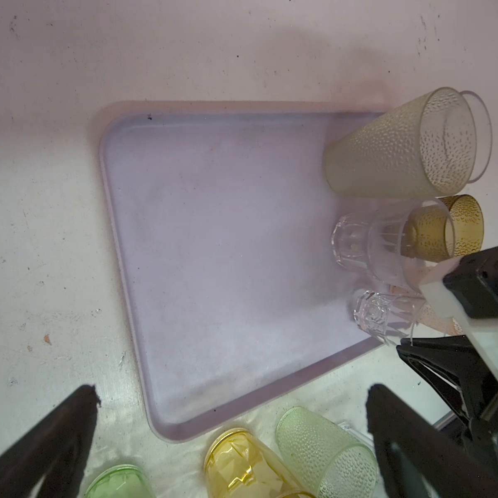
(1) If one sentence says the pale green dimpled tumbler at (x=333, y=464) is not left of centre and another says the pale green dimpled tumbler is not right of centre, which sentence is correct, the first or the second?
Solution: The first
(2) Does dragging the pale green dimpled tumbler leftward take it away from the middle of the image?
Solution: No
